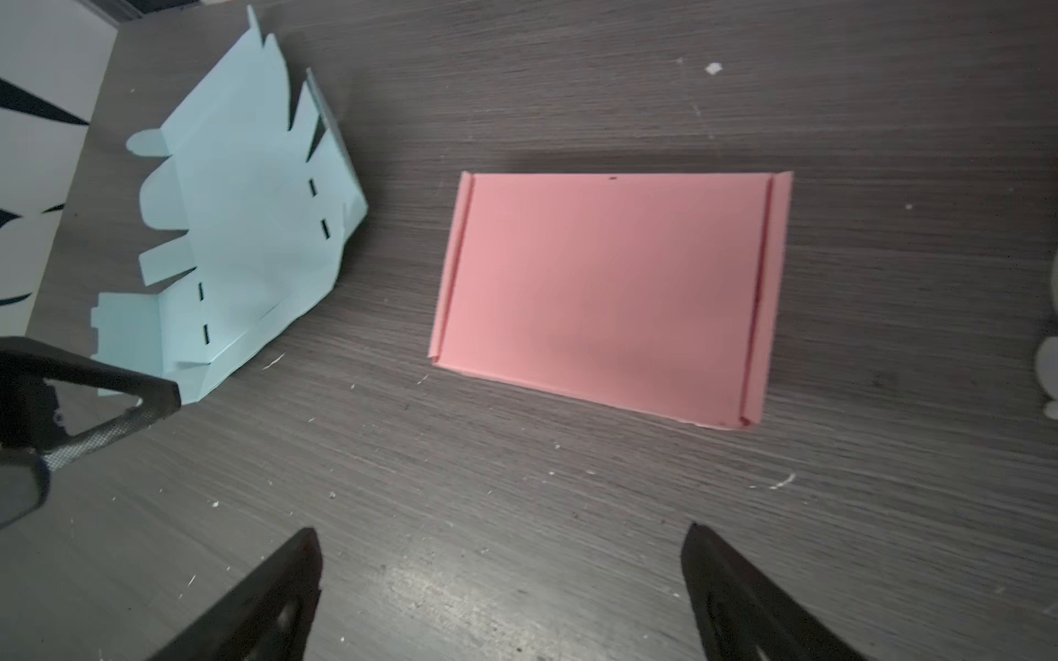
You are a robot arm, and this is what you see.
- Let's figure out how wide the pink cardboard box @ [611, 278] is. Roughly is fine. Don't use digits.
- Ten centimetres
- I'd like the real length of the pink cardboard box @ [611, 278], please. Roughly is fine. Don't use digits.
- Sixteen centimetres
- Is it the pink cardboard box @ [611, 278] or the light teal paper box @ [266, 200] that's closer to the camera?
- The pink cardboard box
